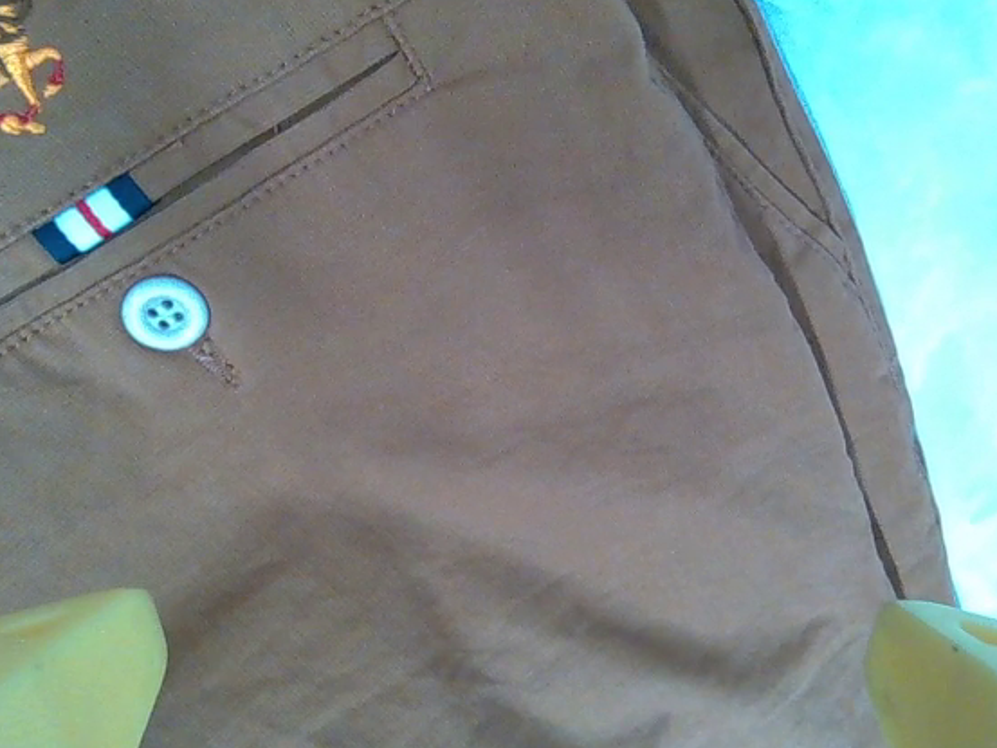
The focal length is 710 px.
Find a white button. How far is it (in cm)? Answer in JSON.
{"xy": [164, 312], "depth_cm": 15.2}
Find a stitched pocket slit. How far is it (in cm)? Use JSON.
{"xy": [217, 143], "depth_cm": 14.9}
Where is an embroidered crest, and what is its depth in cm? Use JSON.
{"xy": [0, 42], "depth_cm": 13.3}
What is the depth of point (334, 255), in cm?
16.0
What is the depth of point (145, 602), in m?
0.092
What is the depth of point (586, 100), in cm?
16.8
